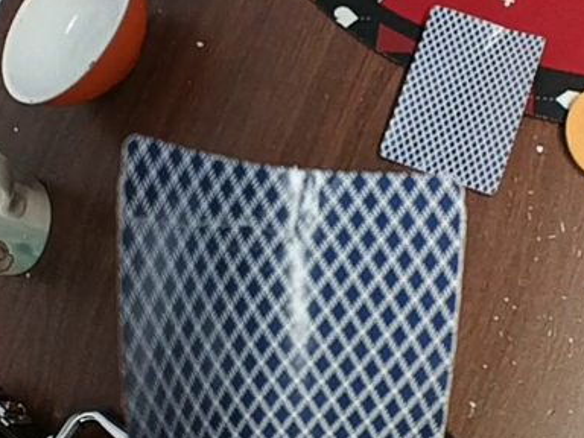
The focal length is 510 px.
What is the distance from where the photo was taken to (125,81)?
12.96 inches

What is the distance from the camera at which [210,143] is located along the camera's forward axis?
29.0 centimetres

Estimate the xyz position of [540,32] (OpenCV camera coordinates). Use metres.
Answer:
(0.127, -0.094, 0.228)

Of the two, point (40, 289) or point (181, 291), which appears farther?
point (40, 289)

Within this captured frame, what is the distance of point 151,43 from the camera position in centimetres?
32.7

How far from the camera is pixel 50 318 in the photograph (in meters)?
0.314

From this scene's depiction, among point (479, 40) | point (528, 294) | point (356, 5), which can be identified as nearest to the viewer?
point (528, 294)

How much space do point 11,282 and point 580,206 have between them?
365 millimetres

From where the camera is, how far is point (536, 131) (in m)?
0.224

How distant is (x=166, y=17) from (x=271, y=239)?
302 millimetres

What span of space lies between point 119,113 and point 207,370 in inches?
11.39

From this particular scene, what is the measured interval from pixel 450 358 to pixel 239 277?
34mm

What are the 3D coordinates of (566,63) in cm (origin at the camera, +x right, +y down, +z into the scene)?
(13.6, -7.6, 22.0)

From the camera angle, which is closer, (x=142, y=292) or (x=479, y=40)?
(x=142, y=292)

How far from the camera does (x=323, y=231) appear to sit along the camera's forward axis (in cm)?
7.4

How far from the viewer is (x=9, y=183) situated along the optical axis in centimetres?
24.6

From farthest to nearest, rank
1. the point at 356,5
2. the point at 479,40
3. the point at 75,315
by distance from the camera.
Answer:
the point at 75,315
the point at 356,5
the point at 479,40

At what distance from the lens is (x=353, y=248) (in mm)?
74

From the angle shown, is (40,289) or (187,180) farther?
(40,289)

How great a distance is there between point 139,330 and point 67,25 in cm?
33.5

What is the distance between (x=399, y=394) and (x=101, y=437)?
0.882 ft

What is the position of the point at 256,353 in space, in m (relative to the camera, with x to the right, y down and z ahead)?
(-0.005, 0.019, 0.072)

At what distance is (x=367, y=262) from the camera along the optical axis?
2.93 inches
